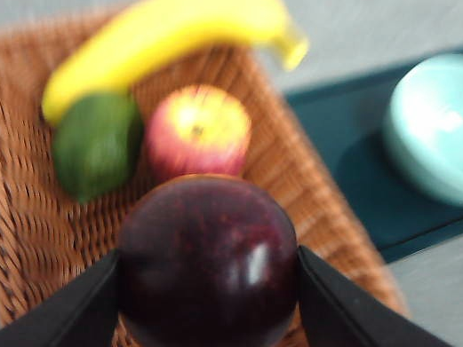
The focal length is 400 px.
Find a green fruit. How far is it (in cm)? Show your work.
Location: (98, 139)
Edges: (54, 164), (142, 123)
Apparent span = √((142 − 54)² + (164 − 123)²) = 97 px
Physical span ≈ 6.2 cm
Distance = focal length × physical span ÷ apparent span = 400 × 6.2 ÷ 97 = 25.6 cm
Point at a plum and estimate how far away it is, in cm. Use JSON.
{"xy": [208, 271], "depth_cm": 9.9}
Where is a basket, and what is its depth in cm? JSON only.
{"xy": [46, 237], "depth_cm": 25.1}
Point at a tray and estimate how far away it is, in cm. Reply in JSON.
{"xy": [340, 114], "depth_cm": 35.9}
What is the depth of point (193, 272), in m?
0.100
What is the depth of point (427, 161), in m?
0.285
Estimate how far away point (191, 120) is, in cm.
25.2
